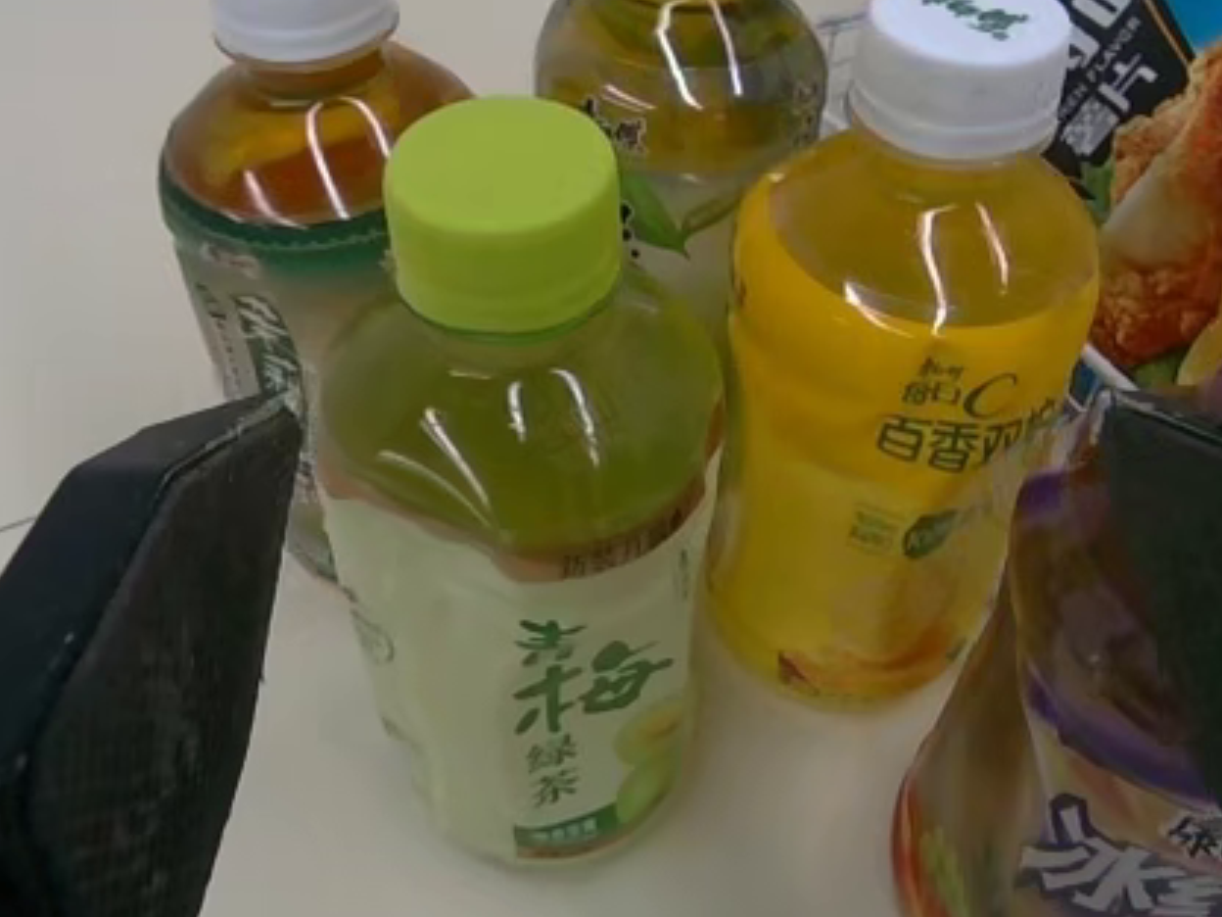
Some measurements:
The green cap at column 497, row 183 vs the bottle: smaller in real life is the green cap.
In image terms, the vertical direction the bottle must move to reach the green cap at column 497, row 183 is up.
